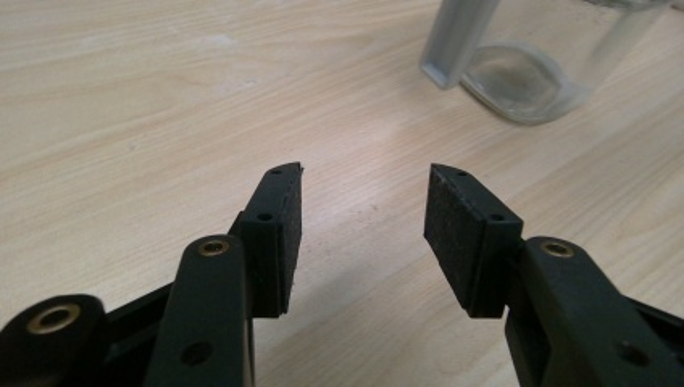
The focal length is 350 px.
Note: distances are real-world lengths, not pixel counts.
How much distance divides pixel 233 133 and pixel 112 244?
0.222 ft

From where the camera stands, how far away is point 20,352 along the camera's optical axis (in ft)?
0.160

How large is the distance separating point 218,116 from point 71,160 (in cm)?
6.3

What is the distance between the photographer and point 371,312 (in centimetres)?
12.2

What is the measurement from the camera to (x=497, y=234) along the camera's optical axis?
76 mm

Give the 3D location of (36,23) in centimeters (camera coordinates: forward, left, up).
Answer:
(19.2, 16.8, 9.4)

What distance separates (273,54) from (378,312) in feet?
0.503

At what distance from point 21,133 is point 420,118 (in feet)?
0.597

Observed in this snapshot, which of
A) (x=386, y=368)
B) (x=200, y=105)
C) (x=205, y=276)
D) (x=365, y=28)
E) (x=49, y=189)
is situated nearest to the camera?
(x=205, y=276)

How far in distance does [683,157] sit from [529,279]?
194mm

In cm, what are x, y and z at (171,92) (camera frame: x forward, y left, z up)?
(17.3, 8.4, 5.0)

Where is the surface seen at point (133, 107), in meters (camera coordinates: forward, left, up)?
(0.165, 0.098, 0.041)

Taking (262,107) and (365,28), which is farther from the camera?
(365,28)

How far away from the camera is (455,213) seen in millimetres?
89

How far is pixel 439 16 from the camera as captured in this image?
15.1 cm

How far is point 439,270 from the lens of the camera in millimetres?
134

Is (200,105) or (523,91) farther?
(523,91)

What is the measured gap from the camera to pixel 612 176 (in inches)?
6.83

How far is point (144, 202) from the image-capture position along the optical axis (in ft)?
0.449

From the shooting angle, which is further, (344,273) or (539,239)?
(344,273)

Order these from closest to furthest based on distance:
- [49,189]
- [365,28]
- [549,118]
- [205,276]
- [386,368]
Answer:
[205,276] → [386,368] → [49,189] → [549,118] → [365,28]

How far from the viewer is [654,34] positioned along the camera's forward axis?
0.881 ft
